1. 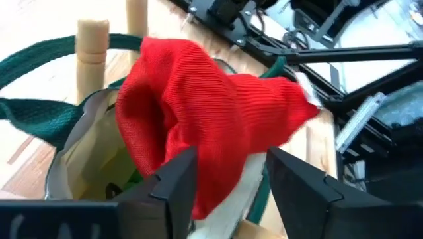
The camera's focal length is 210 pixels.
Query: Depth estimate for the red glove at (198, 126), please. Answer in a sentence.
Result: Judging by eye, the red glove at (198, 126) is 10.7 cm from the camera.
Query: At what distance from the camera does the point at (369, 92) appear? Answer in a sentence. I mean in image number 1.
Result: From where the picture was taken, the point at (369, 92) is about 46.8 cm away.
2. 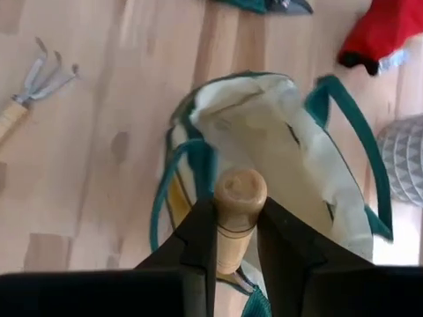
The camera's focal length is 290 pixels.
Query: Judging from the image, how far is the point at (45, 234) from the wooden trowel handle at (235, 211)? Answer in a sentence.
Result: The point at (45, 234) and the wooden trowel handle at (235, 211) sit about 26.2 cm from each other.
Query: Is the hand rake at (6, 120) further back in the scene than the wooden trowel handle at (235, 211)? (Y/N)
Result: Y
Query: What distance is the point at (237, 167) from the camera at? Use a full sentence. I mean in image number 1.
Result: The camera's distance to the point at (237, 167) comes out to 11.5 cm.
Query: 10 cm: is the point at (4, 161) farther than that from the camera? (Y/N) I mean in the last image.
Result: Y
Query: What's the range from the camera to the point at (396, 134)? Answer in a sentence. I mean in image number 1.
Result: The point at (396, 134) appears at a camera distance of 59.5 cm.
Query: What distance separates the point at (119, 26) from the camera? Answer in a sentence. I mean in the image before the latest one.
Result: The distance from the camera to the point at (119, 26) is 33.0 cm.
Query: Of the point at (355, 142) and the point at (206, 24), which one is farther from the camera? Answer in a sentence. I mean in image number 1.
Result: Ranking the point at (206, 24) and the point at (355, 142) by depth, the farther comes out as the point at (355, 142).
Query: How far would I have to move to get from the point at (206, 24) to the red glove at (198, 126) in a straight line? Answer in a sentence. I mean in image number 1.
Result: A string stretched from the point at (206, 24) to the red glove at (198, 126) would measure 35.5 cm.
